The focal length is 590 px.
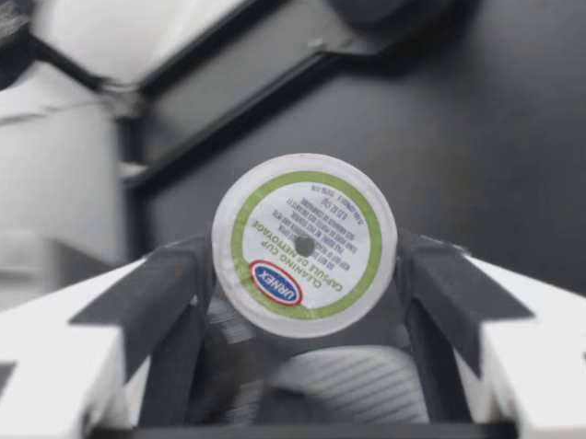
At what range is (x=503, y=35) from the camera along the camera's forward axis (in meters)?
0.525

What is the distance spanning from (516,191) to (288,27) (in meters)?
0.365

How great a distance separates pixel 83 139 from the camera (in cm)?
81.4

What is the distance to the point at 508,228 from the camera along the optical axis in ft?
1.519

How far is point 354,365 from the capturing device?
478 mm

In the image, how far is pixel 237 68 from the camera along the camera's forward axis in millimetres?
736

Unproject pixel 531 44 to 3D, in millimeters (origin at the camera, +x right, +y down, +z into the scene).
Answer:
(208, -153, 505)

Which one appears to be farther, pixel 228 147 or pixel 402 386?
pixel 228 147

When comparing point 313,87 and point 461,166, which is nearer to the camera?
point 461,166

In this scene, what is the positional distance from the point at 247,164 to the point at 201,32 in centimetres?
23.4

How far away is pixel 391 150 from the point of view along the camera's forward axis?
0.556 meters

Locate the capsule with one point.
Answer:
(305, 242)

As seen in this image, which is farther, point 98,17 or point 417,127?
point 98,17

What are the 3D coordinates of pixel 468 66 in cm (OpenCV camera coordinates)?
(16.2, -14.1, 53.5)

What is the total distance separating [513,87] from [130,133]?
53.8cm

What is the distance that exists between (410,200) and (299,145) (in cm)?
15.6

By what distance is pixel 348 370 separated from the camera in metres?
0.480

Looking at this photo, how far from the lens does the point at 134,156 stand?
80.9 cm
